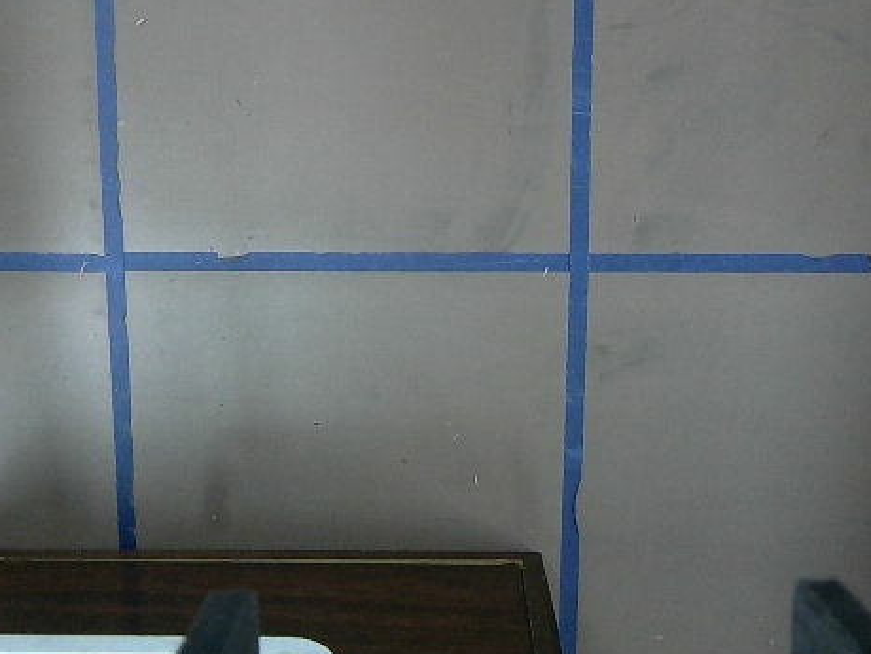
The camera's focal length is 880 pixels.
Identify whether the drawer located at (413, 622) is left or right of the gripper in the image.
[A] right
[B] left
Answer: [B]
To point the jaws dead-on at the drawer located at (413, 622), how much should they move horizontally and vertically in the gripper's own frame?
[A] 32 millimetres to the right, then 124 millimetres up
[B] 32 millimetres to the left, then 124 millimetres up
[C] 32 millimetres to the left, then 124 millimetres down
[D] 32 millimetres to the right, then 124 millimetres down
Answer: [C]
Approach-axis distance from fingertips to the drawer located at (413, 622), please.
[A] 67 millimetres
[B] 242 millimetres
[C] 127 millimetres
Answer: [B]
